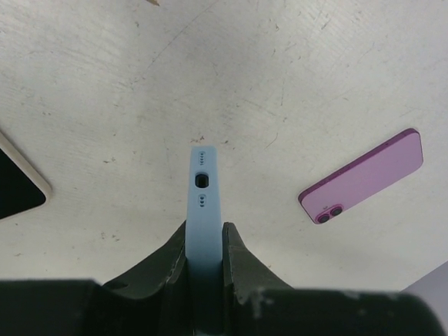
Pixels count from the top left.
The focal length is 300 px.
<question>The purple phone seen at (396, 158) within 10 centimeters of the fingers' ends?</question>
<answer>No</answer>
